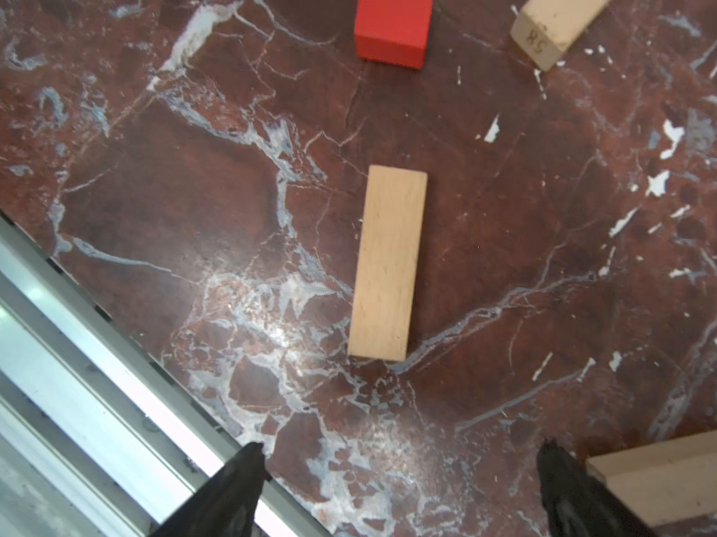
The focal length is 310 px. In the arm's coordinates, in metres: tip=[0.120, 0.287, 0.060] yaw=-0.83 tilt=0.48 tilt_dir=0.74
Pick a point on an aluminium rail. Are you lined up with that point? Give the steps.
Aluminium rail: at (63, 345)
Where the gripper would land: (394, 395)
Error right in the image ≈ -0.150 m
Error up in the image ≈ 0.024 m
Image right, in the arm's axes = (cos(yaw), sin(yaw)) = (cos(-0.83), sin(-0.83)) = (0.675, -0.738)
Image up, in the arm's axes = (-sin(yaw), cos(yaw)) = (0.738, 0.675)
Move = error right × image right + error up × image up = -0.150 × (0.675, -0.738) + 0.024 × (0.738, 0.675) = (-0.084, 0.127) m
New position = tip + move = (0.120, 0.287) + (-0.084, 0.127) = (0.036, 0.414) m
Length of the move = √((-0.084)² + 0.127²) = 0.152 m
Lined up (within 0.02 m)? 0.152 ≥ 0.02, so no
